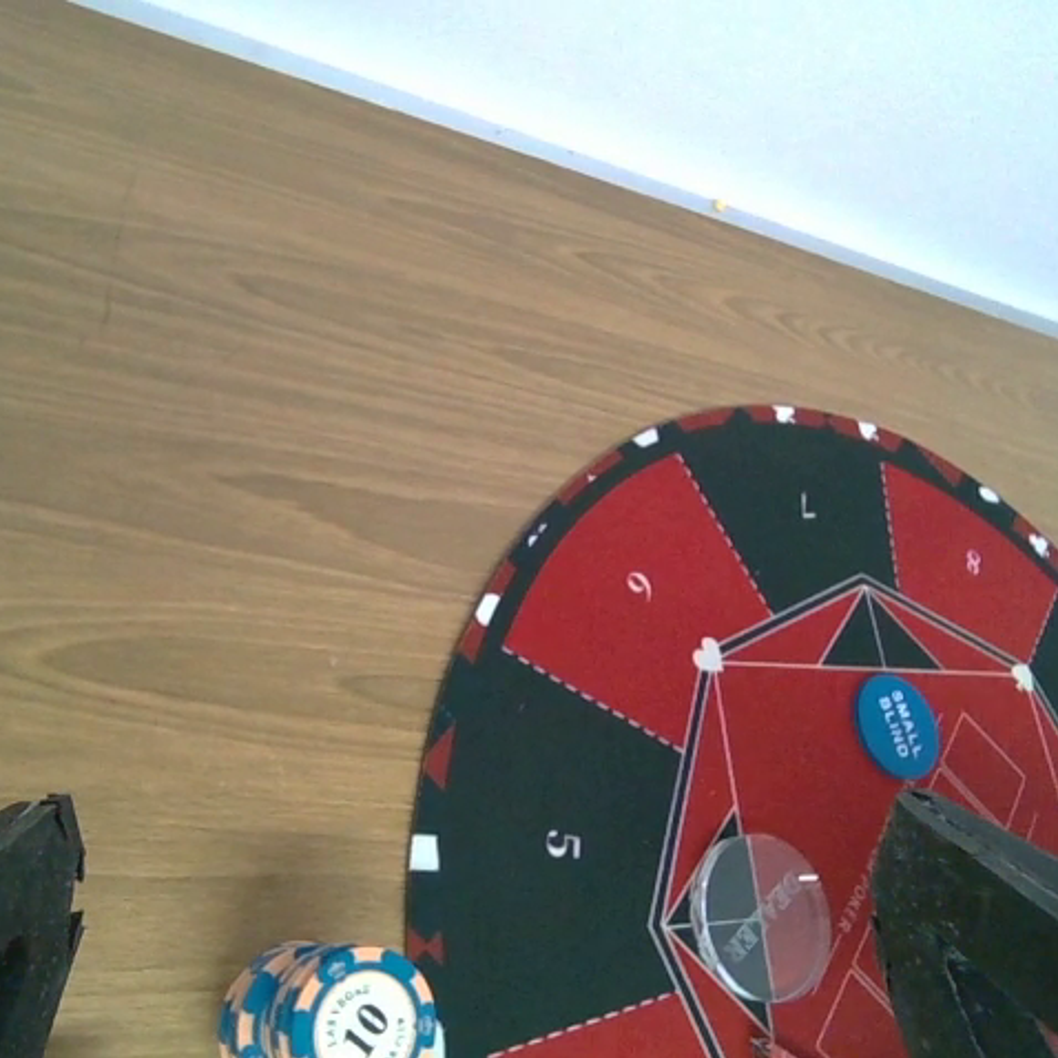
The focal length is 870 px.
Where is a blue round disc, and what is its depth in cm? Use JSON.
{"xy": [899, 731], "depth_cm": 40.2}
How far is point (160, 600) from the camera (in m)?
0.296
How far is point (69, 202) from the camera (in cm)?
33.9
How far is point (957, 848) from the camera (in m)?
0.079
